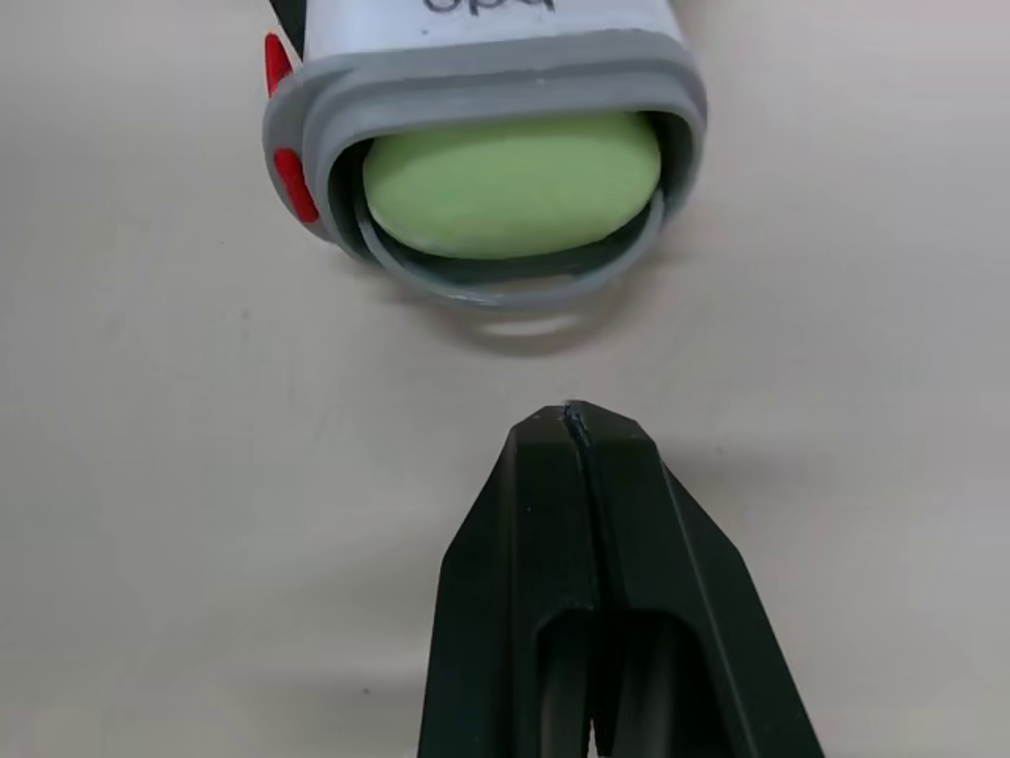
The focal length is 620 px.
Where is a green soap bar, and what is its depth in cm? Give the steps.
Location: (499, 190)
Edges: (369, 205), (658, 173)
Apparent span = √((658 − 369)² + (205 − 173)²) = 291 px
Real span ≈ 4.8 cm
Depth = focal length × real span ÷ apparent span = 620 × 4.8 ÷ 291 = 10.2 cm
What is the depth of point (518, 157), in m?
0.096
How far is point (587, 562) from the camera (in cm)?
6.1
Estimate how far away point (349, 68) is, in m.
0.091
